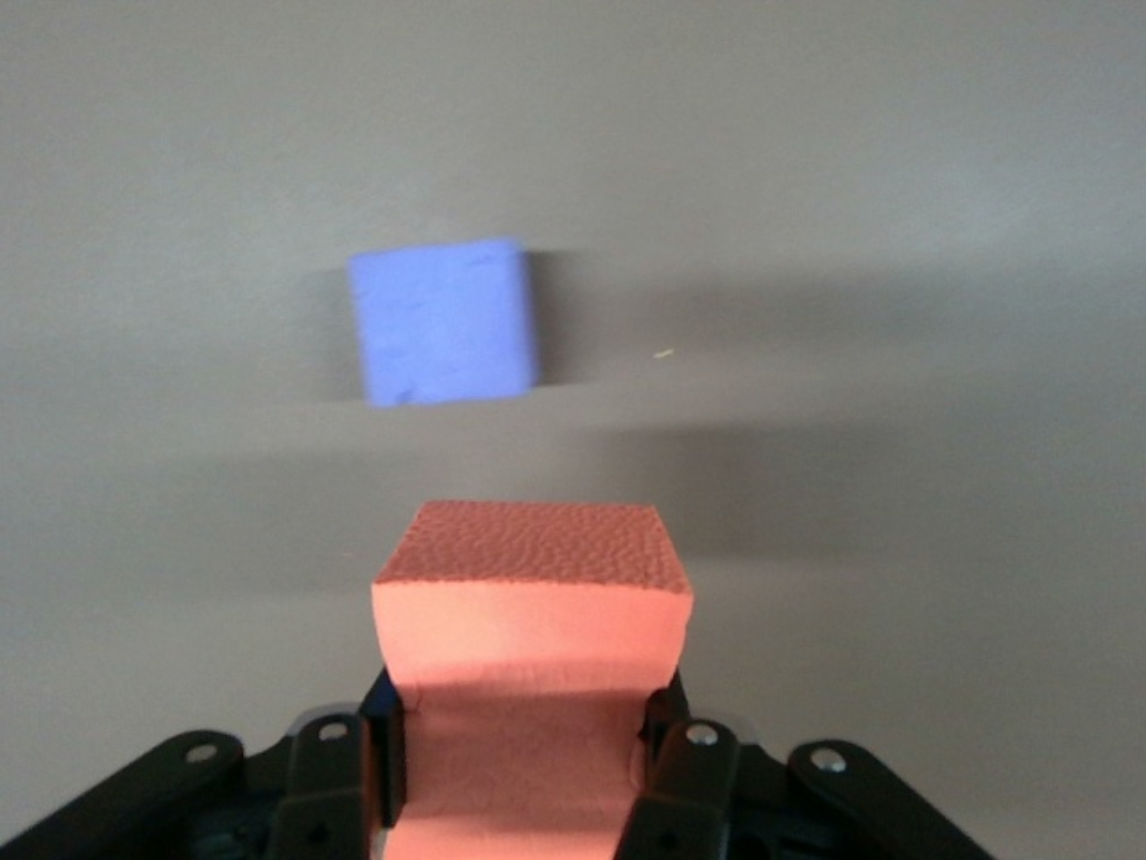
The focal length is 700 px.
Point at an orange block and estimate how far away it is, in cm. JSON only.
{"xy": [532, 592], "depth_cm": 13.2}
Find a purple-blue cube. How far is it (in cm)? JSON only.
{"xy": [444, 323], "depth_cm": 26.2}
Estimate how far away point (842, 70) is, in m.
0.295
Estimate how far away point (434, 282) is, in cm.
25.8
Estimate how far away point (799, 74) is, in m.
0.296
